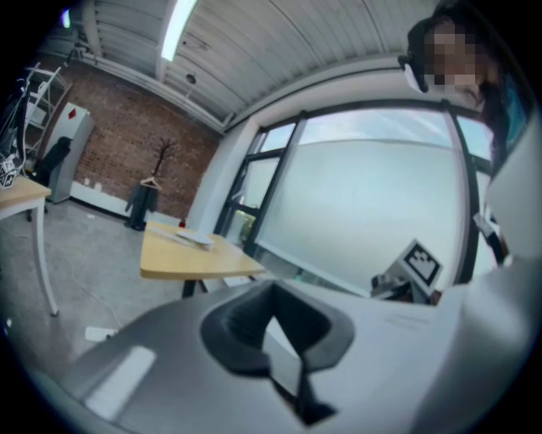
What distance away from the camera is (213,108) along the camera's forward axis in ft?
7.363

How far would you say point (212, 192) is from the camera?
6.054 ft

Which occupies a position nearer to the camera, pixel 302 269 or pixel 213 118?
pixel 302 269

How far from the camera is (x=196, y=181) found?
2600mm

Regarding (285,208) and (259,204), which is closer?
(285,208)

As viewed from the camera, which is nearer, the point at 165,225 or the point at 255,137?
the point at 165,225

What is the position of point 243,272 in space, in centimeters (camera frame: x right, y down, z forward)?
(-14.5, 28.5, 61.0)

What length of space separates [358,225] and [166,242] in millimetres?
1209

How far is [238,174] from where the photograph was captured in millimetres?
2051

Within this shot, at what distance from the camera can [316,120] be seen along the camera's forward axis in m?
1.405

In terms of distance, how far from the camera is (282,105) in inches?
59.28

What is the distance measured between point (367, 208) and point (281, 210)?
81.0 cm

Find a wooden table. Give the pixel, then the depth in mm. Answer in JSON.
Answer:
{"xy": [203, 259], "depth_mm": 550}

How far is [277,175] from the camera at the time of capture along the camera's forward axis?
1400 millimetres

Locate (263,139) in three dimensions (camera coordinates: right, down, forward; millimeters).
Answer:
(-151, -1441, 2151)

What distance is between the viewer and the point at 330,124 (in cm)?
123.6

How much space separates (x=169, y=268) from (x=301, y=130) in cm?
190.5

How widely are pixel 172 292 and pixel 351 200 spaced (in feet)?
6.330
